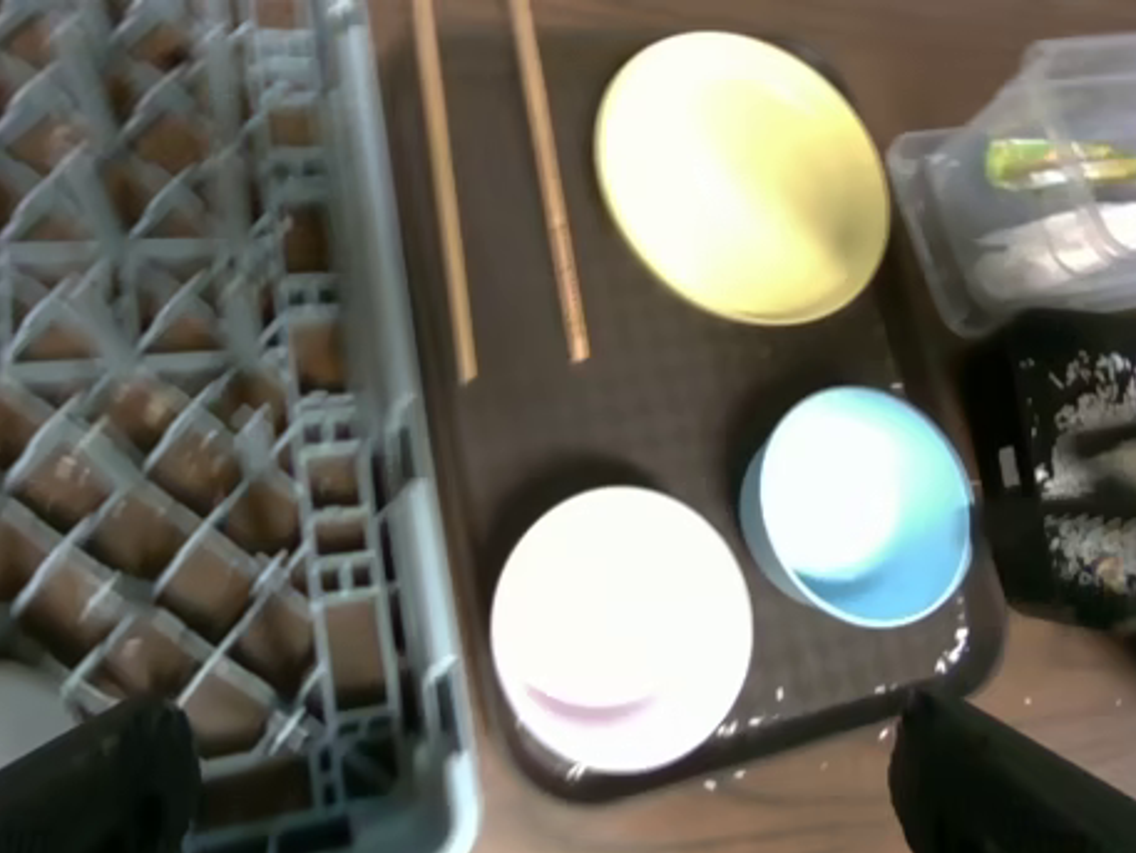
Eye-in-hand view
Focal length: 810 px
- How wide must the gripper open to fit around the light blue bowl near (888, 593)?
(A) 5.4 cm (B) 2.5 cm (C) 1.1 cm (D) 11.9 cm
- (D)
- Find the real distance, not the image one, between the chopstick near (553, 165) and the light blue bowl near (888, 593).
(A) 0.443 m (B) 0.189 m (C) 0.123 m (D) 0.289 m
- (D)
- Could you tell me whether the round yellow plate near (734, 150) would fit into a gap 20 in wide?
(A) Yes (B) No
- (A)
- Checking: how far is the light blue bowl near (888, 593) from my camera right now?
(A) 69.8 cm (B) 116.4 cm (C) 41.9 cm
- (C)
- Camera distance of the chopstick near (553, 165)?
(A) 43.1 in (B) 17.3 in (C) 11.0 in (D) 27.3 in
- (B)
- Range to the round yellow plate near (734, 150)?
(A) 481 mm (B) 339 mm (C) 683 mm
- (A)
